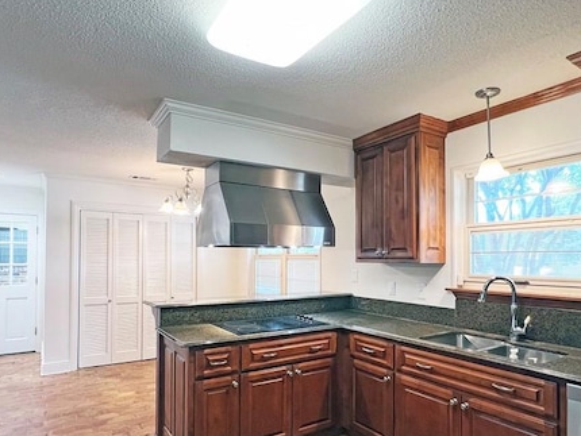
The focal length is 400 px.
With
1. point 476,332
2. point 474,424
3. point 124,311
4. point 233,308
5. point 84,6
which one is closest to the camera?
point 84,6

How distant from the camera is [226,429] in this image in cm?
251

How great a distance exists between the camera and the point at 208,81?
2.42 metres

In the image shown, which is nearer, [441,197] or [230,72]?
[230,72]

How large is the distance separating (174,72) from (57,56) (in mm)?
571

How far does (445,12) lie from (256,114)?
4.90 ft

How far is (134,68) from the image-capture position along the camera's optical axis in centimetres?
227

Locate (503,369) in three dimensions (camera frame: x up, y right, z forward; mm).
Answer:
(-792, 1110, 2011)

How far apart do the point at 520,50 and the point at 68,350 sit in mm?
5469

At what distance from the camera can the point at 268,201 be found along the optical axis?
3165mm

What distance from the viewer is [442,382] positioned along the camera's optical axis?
90.7 inches

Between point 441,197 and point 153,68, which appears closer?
point 153,68

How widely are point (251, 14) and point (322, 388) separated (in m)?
2.49

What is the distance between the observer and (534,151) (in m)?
2.64

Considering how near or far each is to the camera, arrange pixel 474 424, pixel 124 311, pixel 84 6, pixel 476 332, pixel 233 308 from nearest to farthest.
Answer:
1. pixel 84 6
2. pixel 474 424
3. pixel 476 332
4. pixel 233 308
5. pixel 124 311

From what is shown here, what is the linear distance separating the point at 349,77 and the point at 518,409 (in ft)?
6.54

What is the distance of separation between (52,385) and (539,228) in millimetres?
4974

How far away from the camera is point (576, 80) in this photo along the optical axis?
2.40 meters

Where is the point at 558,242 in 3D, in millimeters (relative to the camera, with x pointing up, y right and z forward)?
(-163, 1708, 2528)

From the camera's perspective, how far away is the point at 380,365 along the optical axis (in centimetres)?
273

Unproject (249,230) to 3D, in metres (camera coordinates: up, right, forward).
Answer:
(-0.10, -0.30, 2.97)

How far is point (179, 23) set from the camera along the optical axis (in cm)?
184
